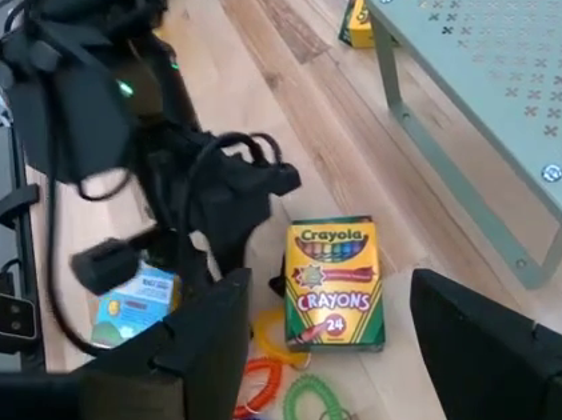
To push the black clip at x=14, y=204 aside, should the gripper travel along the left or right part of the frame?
Left.
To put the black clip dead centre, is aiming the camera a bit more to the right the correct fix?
No.
